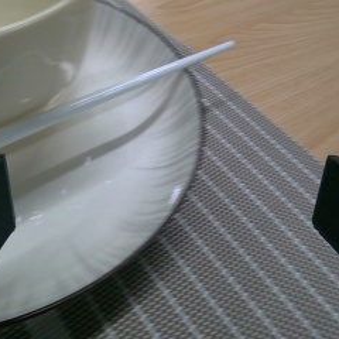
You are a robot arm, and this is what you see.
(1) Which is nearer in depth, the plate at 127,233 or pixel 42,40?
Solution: The nearer one is pixel 42,40.
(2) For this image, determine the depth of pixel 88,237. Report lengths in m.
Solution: Roughly 0.118 m.
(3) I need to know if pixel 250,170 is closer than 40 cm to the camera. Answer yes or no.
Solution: Yes.
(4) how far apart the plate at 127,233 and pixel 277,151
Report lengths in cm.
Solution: About 10.3 cm, straight-line.
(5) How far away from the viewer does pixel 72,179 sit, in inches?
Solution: Looks like 5.3 in.
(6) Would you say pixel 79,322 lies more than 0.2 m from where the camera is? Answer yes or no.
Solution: No.
